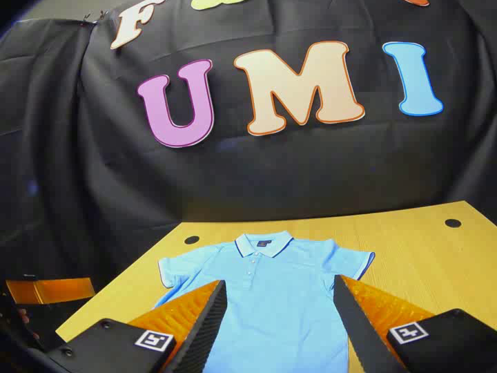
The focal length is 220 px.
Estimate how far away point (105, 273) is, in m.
0.733
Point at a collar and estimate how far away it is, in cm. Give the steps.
Location: (280, 237)
Edges: (236, 246), (288, 243)
Span in the image = sqrt((288 - 236)^2 + (246 - 243)^2) = 52 px
True span ≈ 15.1 cm
Distance from the camera = focal length * true span / span in the image = 220 * 15.1 / 52 = 63.9 cm
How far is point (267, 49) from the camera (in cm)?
55.6
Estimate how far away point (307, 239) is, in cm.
61.0
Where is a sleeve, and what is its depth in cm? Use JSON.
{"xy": [179, 267], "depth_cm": 52.8}
